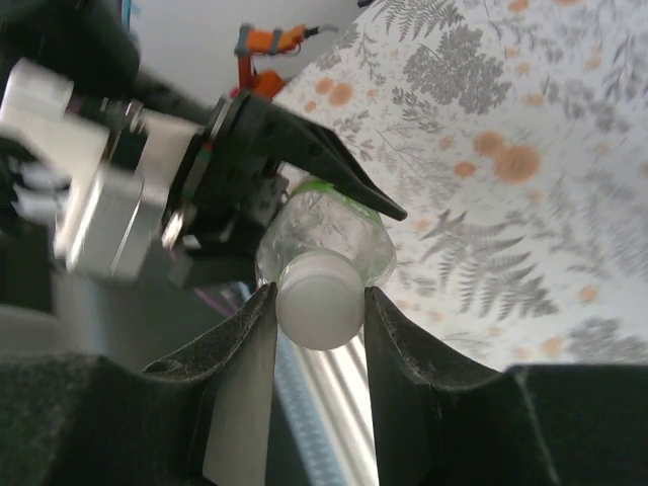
Query: Work out how far the gripper fingertips are from the white cap. Answer in a sentence.
Result: Measured from the fingertips, the white cap is 1.1 cm away.
